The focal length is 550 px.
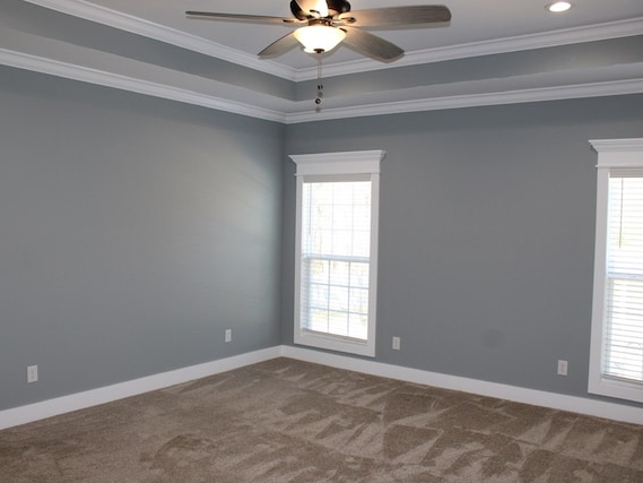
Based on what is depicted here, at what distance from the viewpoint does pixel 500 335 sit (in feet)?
15.3

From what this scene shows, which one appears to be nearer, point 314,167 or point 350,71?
point 350,71

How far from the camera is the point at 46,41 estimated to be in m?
3.38

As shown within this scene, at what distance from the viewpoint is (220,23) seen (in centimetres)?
381

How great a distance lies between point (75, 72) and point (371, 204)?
2771 millimetres

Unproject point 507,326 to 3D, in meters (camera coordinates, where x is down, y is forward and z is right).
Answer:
(0.71, 4.61, 1.57)

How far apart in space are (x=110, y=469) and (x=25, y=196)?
6.39 ft

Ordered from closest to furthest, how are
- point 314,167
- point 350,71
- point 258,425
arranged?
point 258,425
point 350,71
point 314,167

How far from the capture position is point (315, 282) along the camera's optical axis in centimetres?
580

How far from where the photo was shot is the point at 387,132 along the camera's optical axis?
525cm

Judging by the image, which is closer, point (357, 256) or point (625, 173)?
point (625, 173)

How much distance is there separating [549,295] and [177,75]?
3408 millimetres

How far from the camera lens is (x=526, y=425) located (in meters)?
4.04

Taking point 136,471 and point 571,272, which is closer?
point 136,471

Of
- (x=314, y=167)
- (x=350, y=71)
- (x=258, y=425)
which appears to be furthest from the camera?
(x=314, y=167)

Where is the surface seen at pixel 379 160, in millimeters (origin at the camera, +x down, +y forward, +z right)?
(-781, 5265, 554)

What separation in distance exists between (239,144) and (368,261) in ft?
5.66

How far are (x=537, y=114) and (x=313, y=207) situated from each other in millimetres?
2362

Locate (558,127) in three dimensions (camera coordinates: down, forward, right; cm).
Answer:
(-91, 436, 189)

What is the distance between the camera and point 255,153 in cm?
562

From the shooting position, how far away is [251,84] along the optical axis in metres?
4.71

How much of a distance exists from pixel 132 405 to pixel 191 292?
1118mm

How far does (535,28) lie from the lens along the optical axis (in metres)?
3.78
